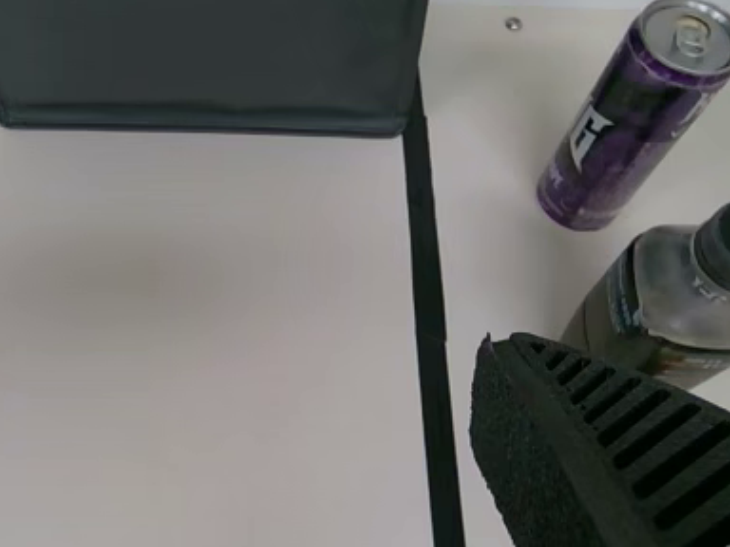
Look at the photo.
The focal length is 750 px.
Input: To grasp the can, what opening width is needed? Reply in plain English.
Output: roughly 5.3cm
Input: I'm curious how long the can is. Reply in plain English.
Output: 15.4cm.
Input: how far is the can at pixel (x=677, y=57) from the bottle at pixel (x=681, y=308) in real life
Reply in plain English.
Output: Around 13.5cm.
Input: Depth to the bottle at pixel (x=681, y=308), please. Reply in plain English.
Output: I'd estimate 34.1cm.
